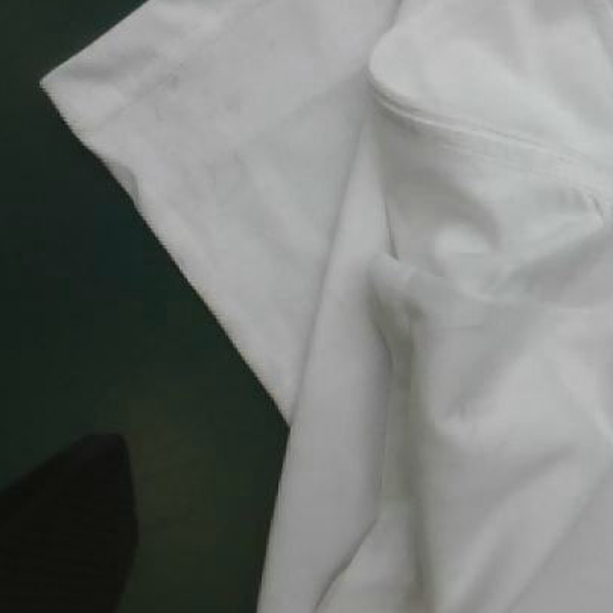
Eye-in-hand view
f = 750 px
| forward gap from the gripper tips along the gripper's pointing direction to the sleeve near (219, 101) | 15.8 cm. |
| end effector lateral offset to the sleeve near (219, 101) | Left: 6.2 cm. |
